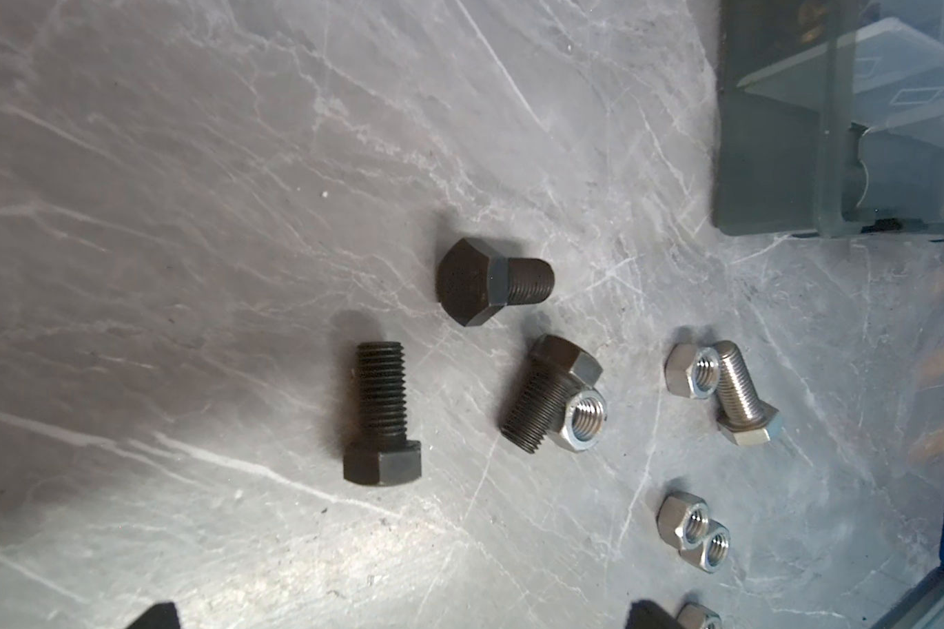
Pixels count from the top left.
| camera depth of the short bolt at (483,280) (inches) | 5.6 |
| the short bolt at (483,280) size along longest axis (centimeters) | 3.7 |
